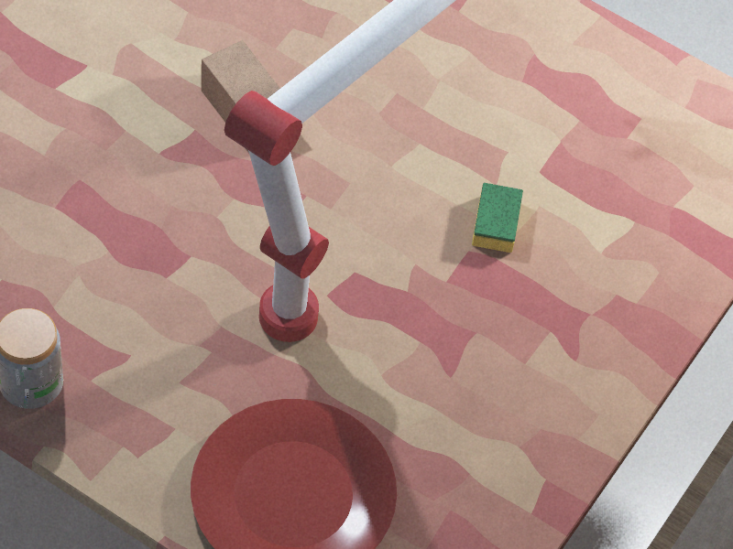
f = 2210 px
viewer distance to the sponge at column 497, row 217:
3.03m
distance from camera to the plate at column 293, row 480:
2.82m
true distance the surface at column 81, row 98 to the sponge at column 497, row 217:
0.62m
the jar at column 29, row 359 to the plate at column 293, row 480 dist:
0.37m
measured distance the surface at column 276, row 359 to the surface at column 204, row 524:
0.27m
